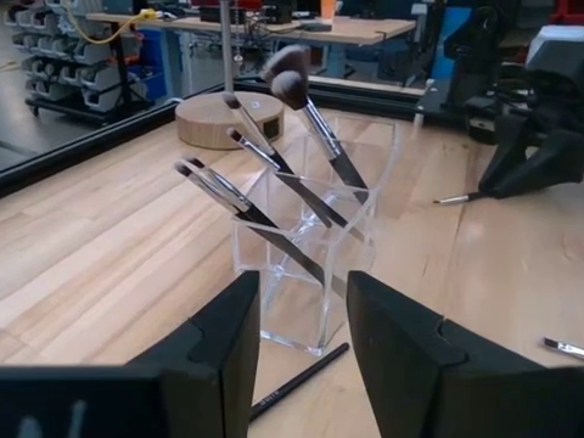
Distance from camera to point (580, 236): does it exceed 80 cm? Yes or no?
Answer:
No.
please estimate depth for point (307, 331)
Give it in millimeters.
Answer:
Close to 238 mm.
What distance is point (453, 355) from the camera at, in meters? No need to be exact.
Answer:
Looks like 0.06 m.
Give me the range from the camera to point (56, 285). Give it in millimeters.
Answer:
263 mm, roughly.
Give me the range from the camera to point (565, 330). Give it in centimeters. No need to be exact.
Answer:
25 cm or so.
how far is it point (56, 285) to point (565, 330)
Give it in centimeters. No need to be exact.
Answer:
That's roughly 33 cm.
